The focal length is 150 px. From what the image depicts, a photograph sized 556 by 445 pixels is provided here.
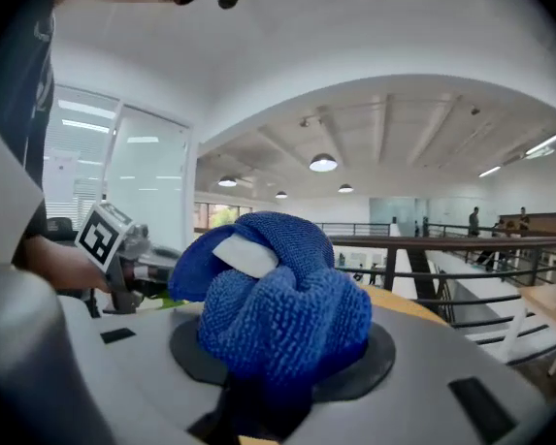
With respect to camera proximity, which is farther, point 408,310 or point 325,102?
point 325,102

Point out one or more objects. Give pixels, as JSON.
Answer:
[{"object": "blue cloth", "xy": [273, 301]}]

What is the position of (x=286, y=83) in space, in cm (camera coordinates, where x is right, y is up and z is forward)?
(7.0, 129.3, 105.8)

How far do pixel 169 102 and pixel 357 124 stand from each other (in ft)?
13.469

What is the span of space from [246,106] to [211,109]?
895 mm

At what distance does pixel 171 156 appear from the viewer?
149.0cm

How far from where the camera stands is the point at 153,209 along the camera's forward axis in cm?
139.4

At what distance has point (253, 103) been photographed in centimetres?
127.0

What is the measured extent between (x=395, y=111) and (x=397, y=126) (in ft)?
2.180

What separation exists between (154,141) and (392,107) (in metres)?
4.363

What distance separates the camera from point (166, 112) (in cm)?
128.2

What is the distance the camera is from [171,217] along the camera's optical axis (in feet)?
5.099

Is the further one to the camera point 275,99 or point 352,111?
point 352,111

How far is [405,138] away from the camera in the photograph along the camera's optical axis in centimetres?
315.5

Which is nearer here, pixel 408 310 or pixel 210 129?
pixel 408 310

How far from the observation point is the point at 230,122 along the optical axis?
4.744 feet

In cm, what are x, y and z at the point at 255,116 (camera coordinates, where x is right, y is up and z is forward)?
(-23.3, 106.8, 128.7)

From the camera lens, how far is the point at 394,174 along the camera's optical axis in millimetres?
4867
